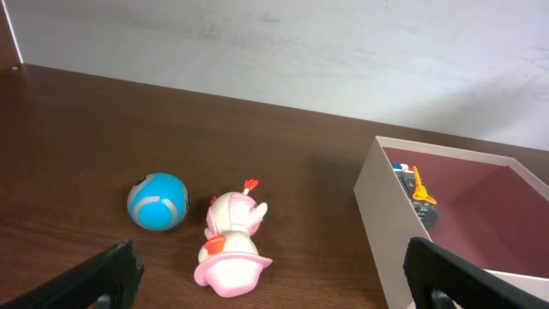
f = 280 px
[request] Ranking the objects by how close they appear to the image's bottom edge, closest first, does the blue ball toy at <159, 196> rank above the pink-and-white toy at <232, 265>?
[reply] no
[request] To get the blue ball toy at <159, 196> more centred, should the arm rotate the camera a bit left?
[reply] yes
